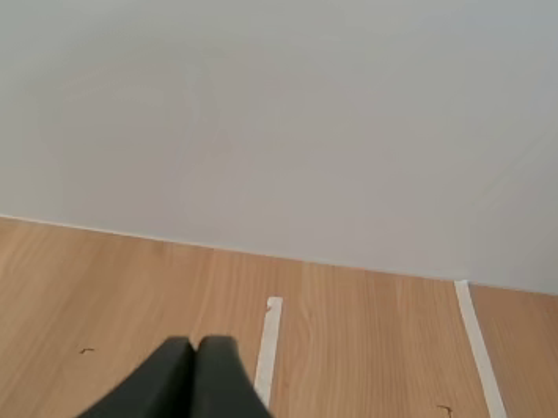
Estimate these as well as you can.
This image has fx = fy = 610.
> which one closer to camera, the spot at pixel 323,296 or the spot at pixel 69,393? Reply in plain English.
The spot at pixel 69,393, I think.
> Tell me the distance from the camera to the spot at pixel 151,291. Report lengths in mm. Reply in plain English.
Around 498 mm.
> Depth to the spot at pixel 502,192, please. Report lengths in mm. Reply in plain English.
About 507 mm.
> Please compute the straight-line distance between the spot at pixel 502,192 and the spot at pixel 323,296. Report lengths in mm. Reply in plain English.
They're about 172 mm apart.
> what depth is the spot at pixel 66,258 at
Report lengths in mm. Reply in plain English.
The spot at pixel 66,258 sits about 522 mm away.
